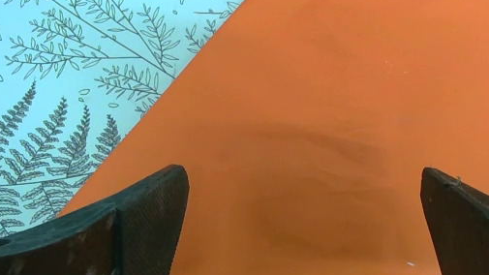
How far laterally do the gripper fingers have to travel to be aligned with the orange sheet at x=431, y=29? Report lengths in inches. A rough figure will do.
3 in to the right
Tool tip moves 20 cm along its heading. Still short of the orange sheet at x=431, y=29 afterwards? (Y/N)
N
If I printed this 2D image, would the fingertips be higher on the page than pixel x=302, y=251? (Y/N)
Y
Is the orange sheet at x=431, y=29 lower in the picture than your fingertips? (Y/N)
N
